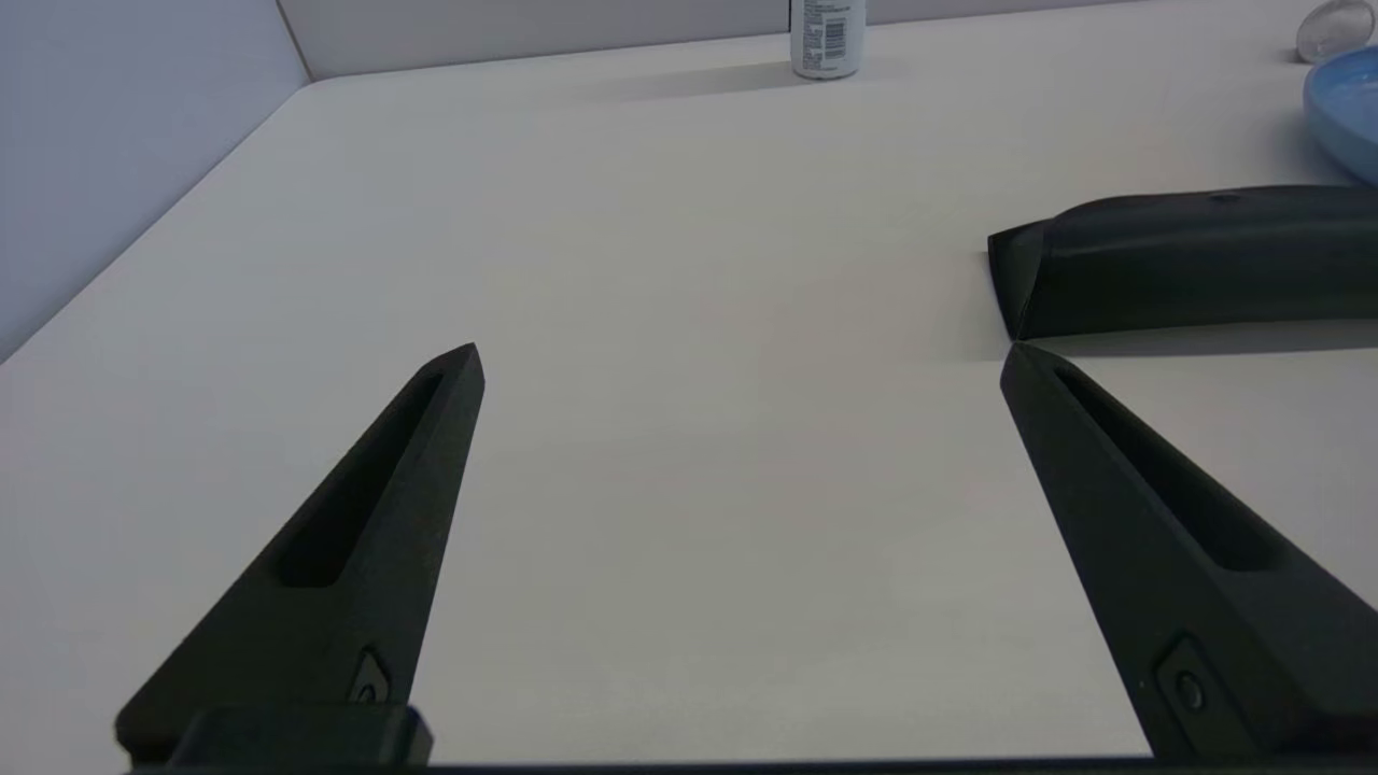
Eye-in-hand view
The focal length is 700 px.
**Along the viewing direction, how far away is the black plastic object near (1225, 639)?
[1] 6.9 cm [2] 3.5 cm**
[1]

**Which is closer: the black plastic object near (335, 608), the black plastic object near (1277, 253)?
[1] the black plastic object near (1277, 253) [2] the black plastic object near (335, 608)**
[2]

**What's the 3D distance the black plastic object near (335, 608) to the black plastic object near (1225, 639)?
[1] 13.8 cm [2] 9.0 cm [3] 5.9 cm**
[2]

